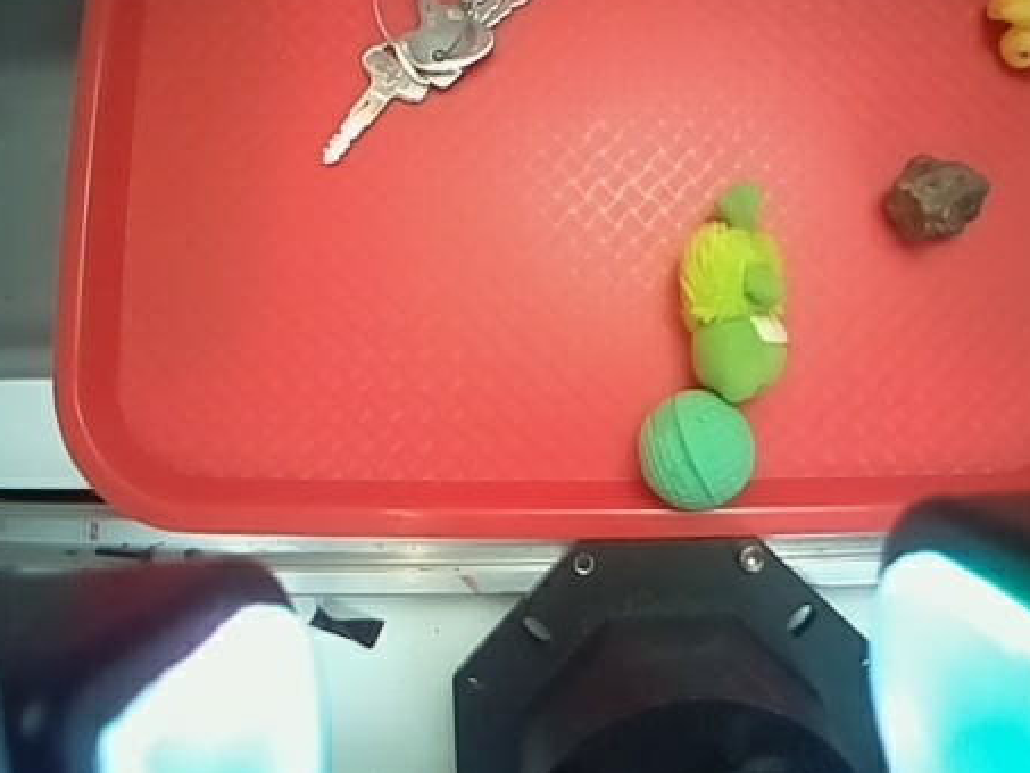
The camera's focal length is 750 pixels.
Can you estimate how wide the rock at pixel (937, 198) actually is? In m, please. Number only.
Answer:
0.031
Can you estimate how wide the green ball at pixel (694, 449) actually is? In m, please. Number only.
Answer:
0.039
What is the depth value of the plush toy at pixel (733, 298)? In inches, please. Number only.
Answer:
10.0
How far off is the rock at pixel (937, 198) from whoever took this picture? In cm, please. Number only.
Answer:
26.5
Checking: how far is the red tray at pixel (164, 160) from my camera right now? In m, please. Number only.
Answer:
0.292
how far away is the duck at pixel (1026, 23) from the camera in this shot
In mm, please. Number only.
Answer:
287
